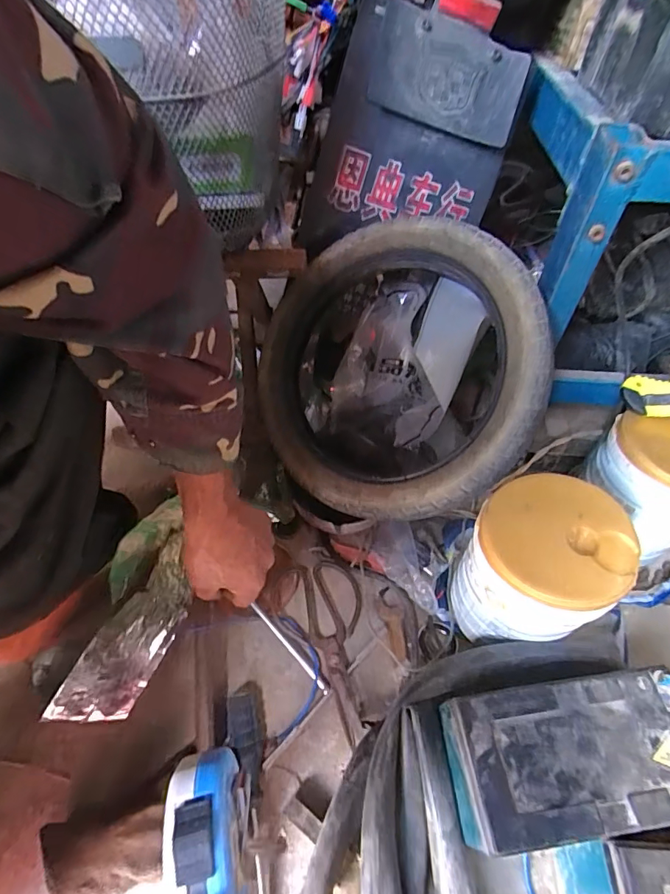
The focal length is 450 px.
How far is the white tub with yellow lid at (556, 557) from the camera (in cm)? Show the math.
Edges: (456, 564), (640, 564)
Real size ≈ 18.3 cm
Size in pixels = 640 - 456 = 184 px
Depth = focal length × real size / size in pixels = 450 × 18.3 / 184 = 44.8 cm
